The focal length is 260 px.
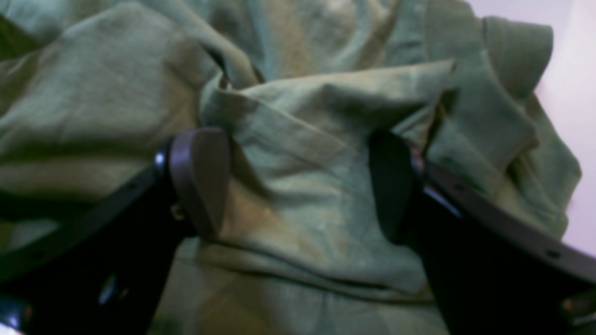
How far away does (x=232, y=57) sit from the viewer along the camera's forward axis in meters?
0.100

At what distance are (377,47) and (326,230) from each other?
0.077 meters

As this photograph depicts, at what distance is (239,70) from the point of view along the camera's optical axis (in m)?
0.101

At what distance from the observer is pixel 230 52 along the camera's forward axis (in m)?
0.100

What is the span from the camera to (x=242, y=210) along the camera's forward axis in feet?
0.327

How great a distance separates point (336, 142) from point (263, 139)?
0.092ft

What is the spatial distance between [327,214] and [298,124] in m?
0.036

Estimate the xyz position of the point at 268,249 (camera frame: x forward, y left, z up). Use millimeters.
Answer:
(95, 11, -30)

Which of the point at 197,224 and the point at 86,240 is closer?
the point at 86,240

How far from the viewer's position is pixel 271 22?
0.334 feet

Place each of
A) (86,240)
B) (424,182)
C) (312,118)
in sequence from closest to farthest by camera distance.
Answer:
(86,240) < (424,182) < (312,118)

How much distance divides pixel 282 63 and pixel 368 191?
0.203 feet

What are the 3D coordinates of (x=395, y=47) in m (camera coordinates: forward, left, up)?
(0.105, -0.040, 0.050)

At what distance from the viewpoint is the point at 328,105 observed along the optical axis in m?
0.095

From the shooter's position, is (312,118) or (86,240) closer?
(86,240)

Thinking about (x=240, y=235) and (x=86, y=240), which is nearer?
(x=86, y=240)

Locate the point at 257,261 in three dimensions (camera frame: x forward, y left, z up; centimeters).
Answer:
(9.7, 1.6, -3.6)

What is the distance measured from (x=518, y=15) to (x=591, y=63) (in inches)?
1.89

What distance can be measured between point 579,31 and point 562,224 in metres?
0.110

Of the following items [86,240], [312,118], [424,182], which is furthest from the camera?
[312,118]

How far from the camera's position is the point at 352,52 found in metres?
0.104

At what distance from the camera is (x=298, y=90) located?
0.093 m

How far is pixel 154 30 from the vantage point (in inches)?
3.81
